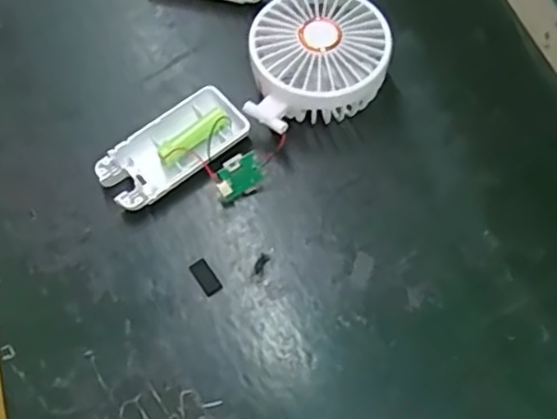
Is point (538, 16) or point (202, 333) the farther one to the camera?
point (538, 16)

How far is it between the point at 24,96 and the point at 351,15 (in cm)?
23.1

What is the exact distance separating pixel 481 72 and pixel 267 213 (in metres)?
0.176

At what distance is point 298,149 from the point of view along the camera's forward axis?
40.9 centimetres

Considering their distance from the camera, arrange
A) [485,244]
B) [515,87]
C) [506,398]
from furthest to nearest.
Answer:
[515,87]
[485,244]
[506,398]

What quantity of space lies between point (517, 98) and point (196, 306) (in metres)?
0.247

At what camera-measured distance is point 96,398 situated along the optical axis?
338 mm

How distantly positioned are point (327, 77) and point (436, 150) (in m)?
0.087

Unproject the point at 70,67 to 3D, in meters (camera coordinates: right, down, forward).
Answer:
(-0.148, -0.101, 0.441)

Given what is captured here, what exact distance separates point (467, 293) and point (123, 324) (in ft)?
0.646

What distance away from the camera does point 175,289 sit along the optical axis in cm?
36.4

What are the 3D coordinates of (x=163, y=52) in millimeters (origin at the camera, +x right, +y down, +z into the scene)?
(-81, -111, 439)

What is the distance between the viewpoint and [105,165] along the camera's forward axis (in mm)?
387

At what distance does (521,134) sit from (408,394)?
0.598ft

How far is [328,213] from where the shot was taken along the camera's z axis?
15.15 inches

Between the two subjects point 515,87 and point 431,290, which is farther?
point 515,87

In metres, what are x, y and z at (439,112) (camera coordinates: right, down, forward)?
(0.107, -0.065, 0.414)

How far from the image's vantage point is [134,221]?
15.25 inches

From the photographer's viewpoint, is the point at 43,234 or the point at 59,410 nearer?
the point at 59,410

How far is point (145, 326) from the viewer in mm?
354

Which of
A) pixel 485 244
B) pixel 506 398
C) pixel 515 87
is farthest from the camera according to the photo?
pixel 515 87

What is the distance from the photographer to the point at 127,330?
0.353 m

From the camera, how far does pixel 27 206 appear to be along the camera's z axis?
390 millimetres
